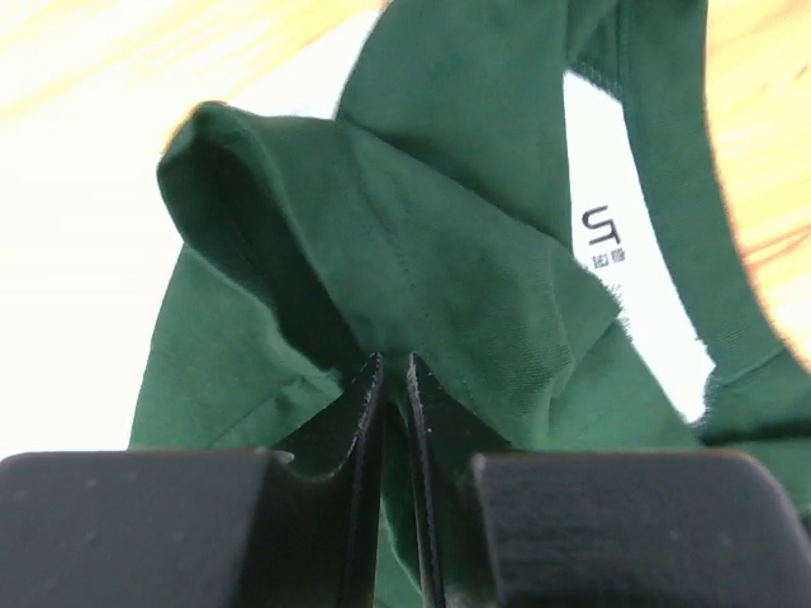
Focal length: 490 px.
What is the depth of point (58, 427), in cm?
20.7
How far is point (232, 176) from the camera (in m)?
0.141
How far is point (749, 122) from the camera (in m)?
0.149
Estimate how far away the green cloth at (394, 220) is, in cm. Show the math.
Physical size: about 17.7 cm
Opposite edges: (165, 200), (736, 252)
Size in the image = sqrt((736 - 165)^2 + (252 - 200)^2) = 573 px
Depth = focal length * physical size / size in the image = 490 * 17.7 / 573 = 15.1 cm
